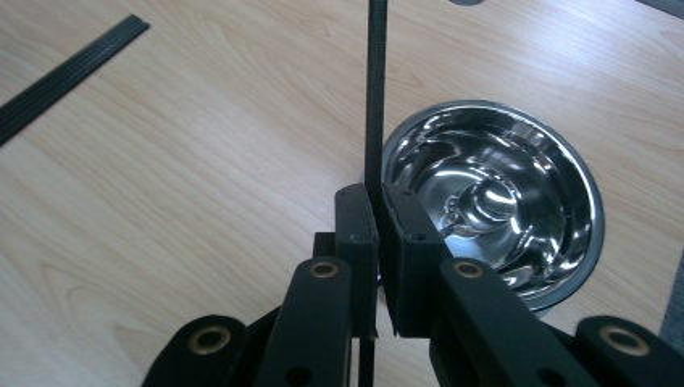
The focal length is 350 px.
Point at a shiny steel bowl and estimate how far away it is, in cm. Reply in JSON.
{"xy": [492, 170], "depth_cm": 24.8}
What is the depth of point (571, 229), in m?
0.21
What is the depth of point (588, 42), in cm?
32.2
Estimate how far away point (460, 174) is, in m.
0.25
